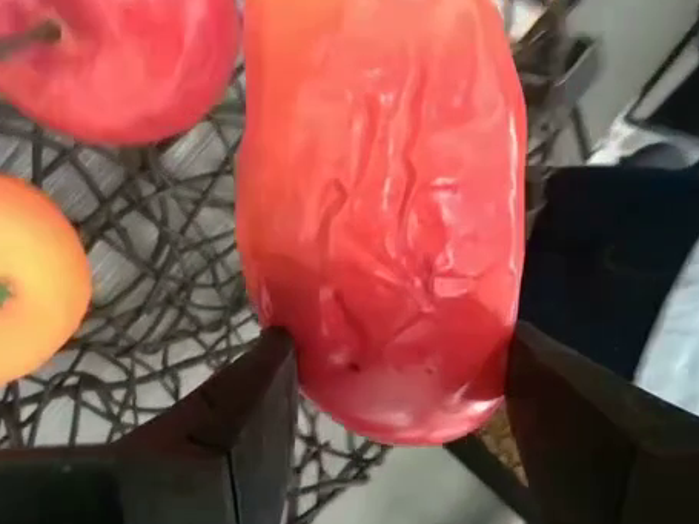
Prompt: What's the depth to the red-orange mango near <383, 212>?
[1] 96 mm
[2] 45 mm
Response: [1] 96 mm

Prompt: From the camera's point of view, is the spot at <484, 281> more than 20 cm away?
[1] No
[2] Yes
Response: [1] No

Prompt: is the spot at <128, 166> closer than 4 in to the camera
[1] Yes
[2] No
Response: [2] No

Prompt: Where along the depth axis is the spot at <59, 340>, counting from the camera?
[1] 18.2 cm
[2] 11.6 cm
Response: [1] 18.2 cm

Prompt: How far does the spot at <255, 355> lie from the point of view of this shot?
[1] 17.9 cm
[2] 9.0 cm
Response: [2] 9.0 cm

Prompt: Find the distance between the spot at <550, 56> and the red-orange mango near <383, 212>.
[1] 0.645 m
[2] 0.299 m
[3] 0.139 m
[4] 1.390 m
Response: [2] 0.299 m

